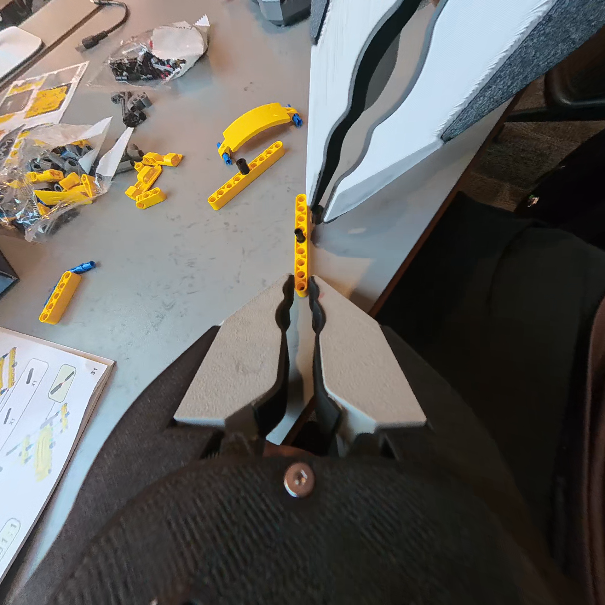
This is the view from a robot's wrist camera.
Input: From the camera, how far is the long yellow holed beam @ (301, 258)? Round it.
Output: Approximately 15 cm.
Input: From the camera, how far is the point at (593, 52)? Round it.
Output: Approximately 15 cm.
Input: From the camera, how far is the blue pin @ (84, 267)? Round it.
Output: Approximately 19 cm.
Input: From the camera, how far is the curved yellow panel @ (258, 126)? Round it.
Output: Approximately 19 cm.
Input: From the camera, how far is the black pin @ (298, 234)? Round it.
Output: Approximately 15 cm.
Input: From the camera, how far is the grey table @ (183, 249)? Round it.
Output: Approximately 19 cm.
